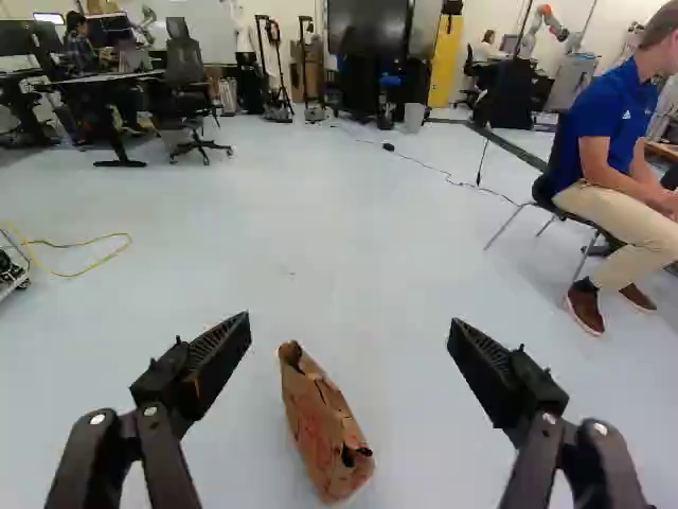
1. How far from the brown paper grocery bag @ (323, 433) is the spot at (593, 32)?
25.8 ft
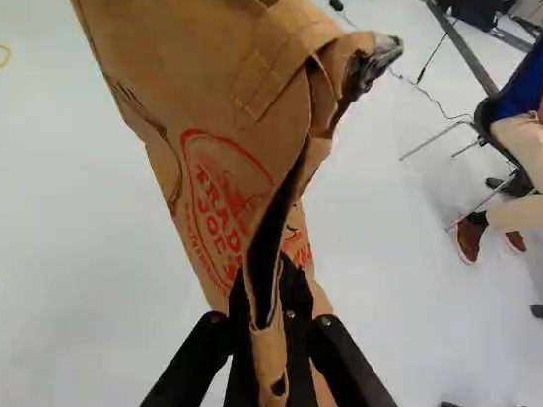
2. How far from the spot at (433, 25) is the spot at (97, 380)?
16.5 ft
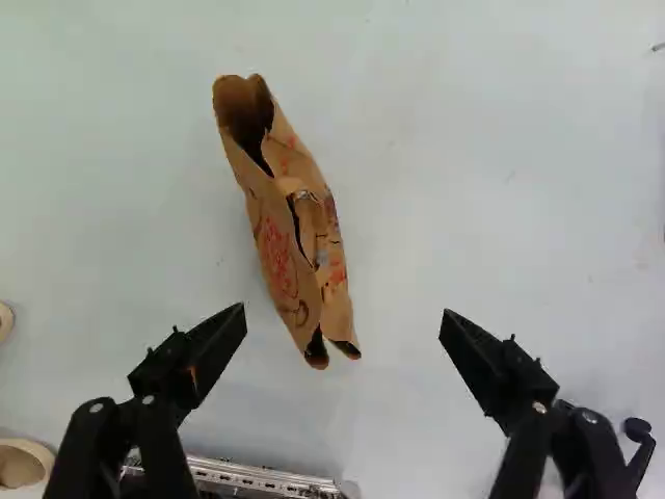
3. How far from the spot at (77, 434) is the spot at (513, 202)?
3.0 ft
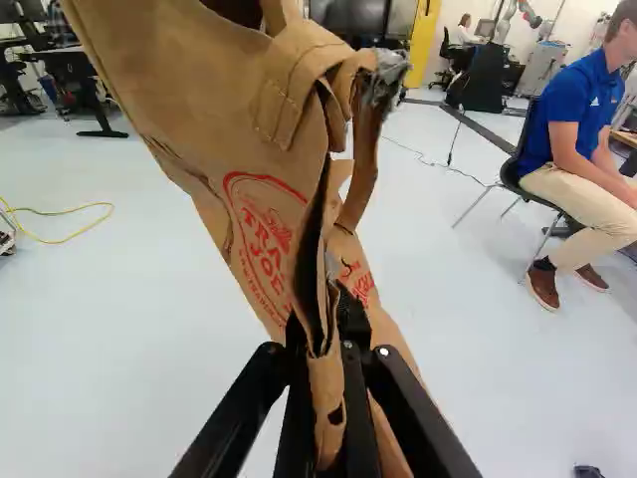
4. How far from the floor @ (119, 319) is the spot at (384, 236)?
4.8 ft
